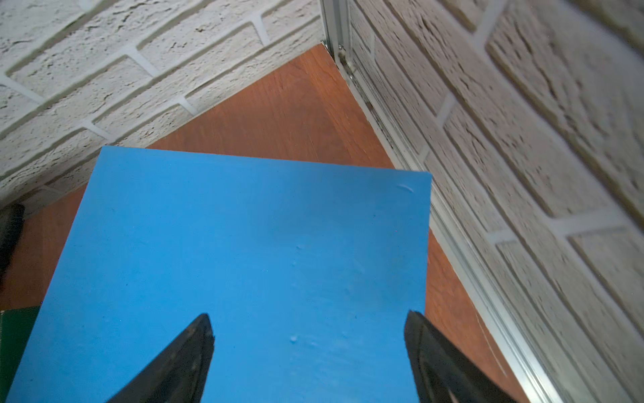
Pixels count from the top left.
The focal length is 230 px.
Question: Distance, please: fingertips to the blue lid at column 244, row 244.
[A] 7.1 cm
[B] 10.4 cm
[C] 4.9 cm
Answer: [B]

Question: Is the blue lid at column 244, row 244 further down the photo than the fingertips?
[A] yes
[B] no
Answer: [B]

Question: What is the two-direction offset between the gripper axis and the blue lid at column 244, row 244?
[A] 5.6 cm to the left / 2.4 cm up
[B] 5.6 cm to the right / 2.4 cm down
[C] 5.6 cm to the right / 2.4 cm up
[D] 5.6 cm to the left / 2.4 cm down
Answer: [D]

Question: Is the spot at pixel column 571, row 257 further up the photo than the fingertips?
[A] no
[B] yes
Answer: [B]

